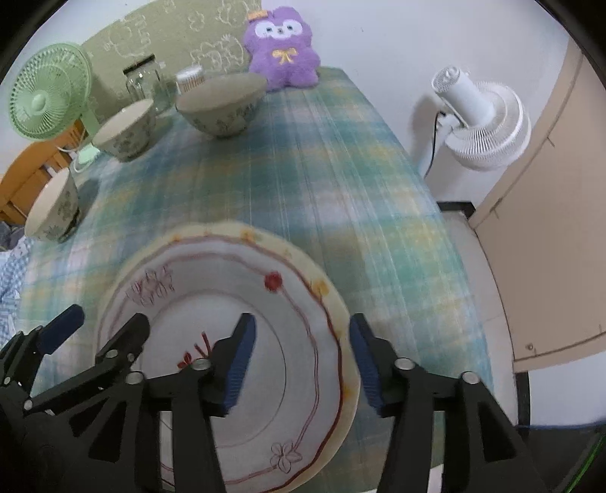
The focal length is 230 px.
Camera distance of pixel (402, 278), in cm?
Answer: 19.1
Distance between the white fan at pixel (481, 124) and pixel (405, 147) please
[cm]
Answer: 33.7
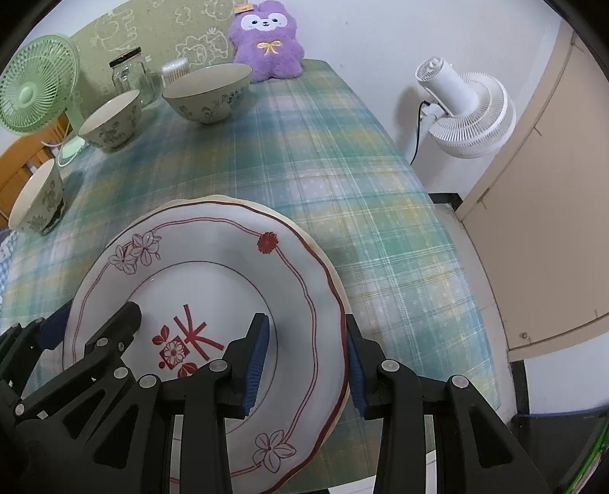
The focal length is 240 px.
Camera distance of the white floor fan at pixel (466, 111), in cm?
Answer: 41.1
Distance between the white floor fan at pixel (466, 111) and pixel (367, 92) please
[cm]
Answer: 28.4
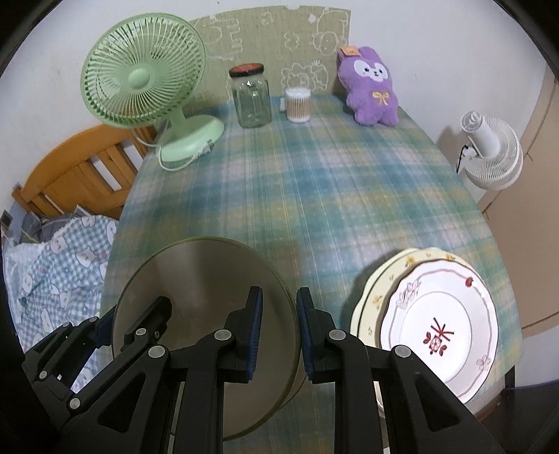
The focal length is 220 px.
Camera distance of the red lid at pixel (247, 69), in cm?
Answer: 31.4
Distance between the table at pixel (332, 182) and pixel (173, 300) please
[cm]
Answer: 28.4
